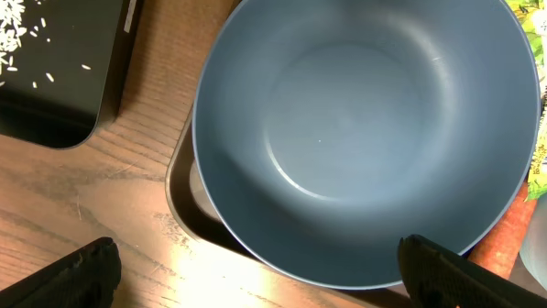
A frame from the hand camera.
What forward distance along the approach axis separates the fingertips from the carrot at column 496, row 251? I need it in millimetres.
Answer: 90 millimetres from the fingertips.
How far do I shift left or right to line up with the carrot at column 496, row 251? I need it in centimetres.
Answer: That's 17.6 centimetres to the right.
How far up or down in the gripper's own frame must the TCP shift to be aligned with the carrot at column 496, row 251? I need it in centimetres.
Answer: Go 9.1 centimetres down.
